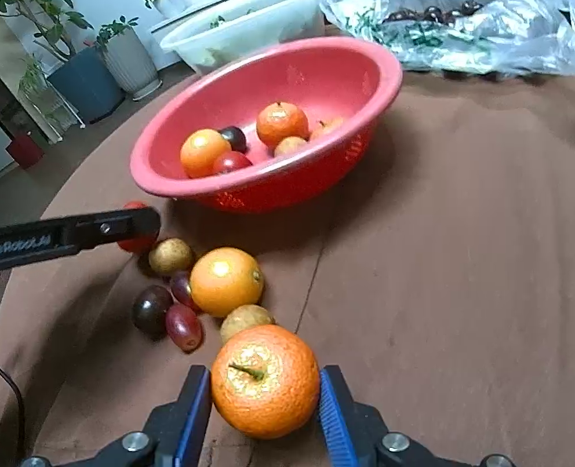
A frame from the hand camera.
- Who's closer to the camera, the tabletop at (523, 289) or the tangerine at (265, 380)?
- The tangerine, by the look of it.
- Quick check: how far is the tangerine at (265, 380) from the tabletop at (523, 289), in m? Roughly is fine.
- I get 0.13 metres.
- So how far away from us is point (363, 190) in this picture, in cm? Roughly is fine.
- 21 centimetres from the camera.
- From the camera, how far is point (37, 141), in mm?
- 2521 millimetres.
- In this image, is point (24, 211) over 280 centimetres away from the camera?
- Nope.
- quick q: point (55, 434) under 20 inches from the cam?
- Yep.
